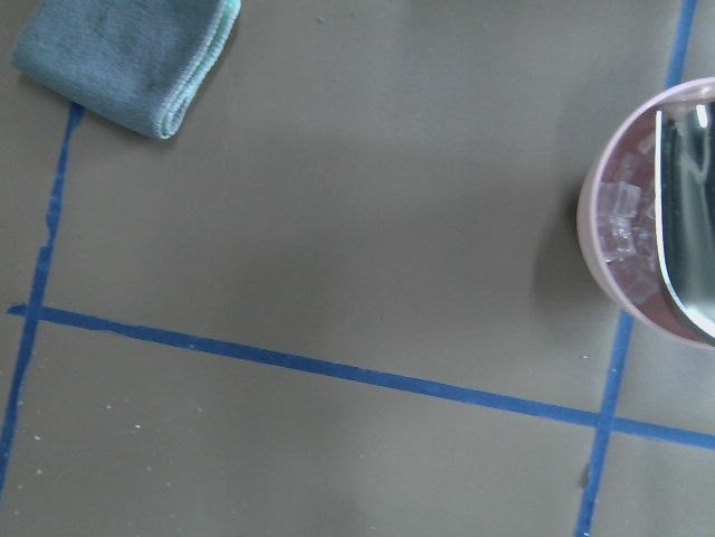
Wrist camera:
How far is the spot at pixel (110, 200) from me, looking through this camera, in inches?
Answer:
14.1
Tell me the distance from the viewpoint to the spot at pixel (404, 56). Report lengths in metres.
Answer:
0.358
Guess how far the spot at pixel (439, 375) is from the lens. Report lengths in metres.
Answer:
0.355
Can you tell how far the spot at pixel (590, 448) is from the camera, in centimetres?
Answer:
35.3
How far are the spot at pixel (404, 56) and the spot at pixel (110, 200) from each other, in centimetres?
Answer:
22.8
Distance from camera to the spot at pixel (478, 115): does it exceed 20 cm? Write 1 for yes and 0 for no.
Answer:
1
